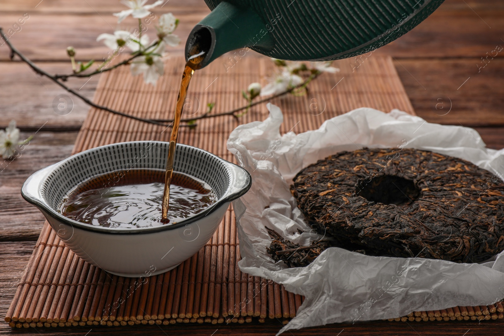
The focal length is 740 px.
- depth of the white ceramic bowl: 0.419 m
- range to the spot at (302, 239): 0.503 m
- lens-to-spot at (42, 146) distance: 0.627 m
